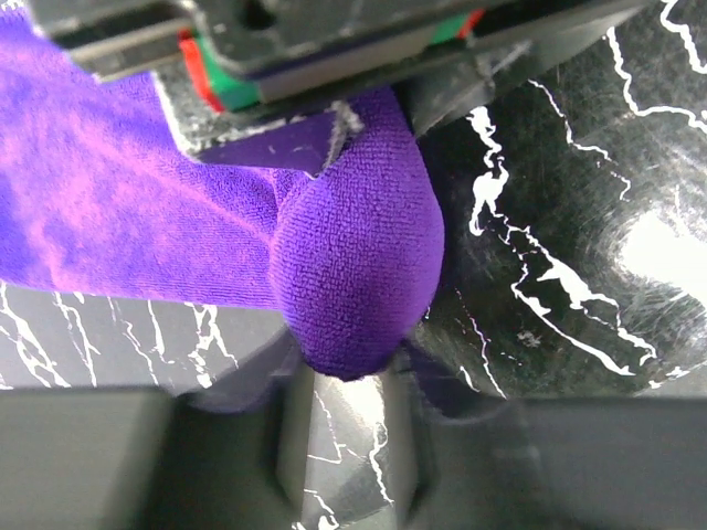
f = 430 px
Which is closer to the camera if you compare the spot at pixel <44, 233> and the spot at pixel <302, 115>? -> The spot at pixel <302, 115>.
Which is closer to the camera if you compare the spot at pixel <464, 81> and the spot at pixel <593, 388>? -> The spot at pixel <464, 81>.
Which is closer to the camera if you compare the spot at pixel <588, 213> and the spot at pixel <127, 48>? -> The spot at pixel <127, 48>.
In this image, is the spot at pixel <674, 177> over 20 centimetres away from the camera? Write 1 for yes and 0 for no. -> 0
